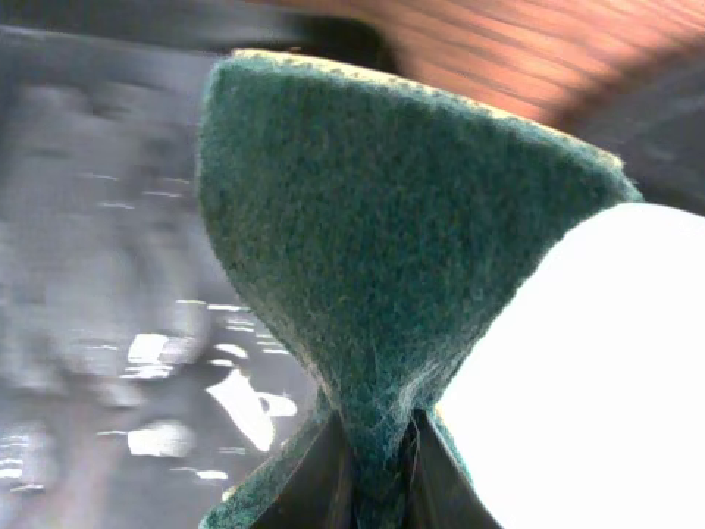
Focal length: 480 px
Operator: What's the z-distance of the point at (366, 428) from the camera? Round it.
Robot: 3 in
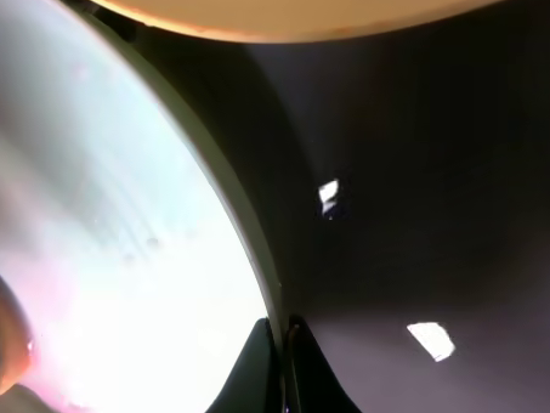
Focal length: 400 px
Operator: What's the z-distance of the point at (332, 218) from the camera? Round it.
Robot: 4 in
